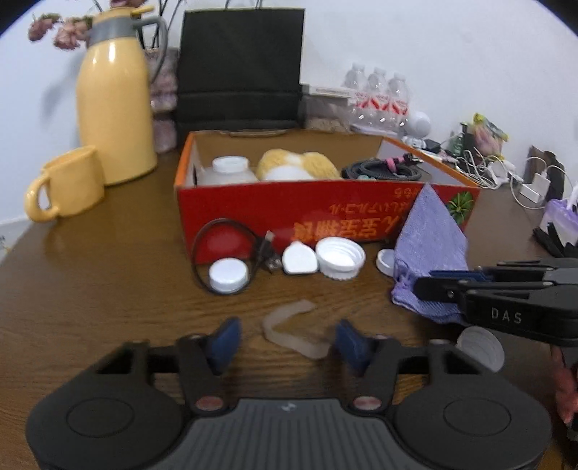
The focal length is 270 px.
**Question:** Seen by the camera, which item is not farther left, the purple cloth pouch located at (430, 250) or the translucent curved strip located at (273, 329)?
**Answer:** The purple cloth pouch.

**Question:** A bar sliding in from the left side of the image would reach which one last, the translucent curved strip located at (273, 329) or the purple cloth pouch located at (430, 250)?
**Answer:** The purple cloth pouch.

**Question:** For someone facing the lens head-on, which arm, left or right, could reach the yellow mug located at (69, 184) without crossing their body?
**Answer:** Right.

